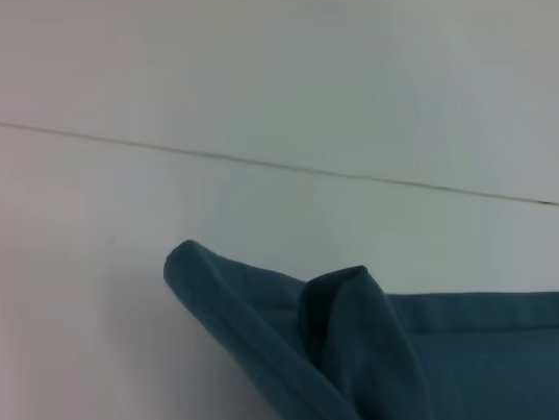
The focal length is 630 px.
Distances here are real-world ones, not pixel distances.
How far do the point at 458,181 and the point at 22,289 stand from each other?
12.68 inches

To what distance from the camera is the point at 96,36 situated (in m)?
0.393

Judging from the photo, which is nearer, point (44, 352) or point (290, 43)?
point (44, 352)

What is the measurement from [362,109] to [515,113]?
19.5cm

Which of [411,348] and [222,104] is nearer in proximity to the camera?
[411,348]

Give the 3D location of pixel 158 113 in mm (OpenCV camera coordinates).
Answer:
(-71, -57, 376)

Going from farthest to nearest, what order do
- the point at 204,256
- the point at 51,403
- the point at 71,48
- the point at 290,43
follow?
the point at 290,43 → the point at 71,48 → the point at 204,256 → the point at 51,403

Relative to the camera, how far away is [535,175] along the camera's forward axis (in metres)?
0.536

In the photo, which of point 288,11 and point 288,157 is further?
point 288,11

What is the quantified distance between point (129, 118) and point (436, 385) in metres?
0.224

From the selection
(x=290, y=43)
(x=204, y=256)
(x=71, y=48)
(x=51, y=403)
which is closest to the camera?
(x=51, y=403)

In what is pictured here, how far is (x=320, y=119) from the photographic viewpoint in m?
0.446

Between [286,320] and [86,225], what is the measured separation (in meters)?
0.108

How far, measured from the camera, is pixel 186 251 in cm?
30.2

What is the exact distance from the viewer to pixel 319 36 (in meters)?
0.517

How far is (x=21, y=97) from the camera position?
337 mm

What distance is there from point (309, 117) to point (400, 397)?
20.6 cm

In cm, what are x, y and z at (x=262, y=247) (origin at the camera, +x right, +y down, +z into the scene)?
(-0.9, 2.1, 34.6)

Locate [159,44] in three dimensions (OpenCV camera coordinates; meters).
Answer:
(-0.078, -0.107, 0.418)

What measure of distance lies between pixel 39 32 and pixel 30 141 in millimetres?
86

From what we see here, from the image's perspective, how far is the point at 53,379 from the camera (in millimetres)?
254

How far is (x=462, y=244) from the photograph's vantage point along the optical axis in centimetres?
42.9

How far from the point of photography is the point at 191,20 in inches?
17.71
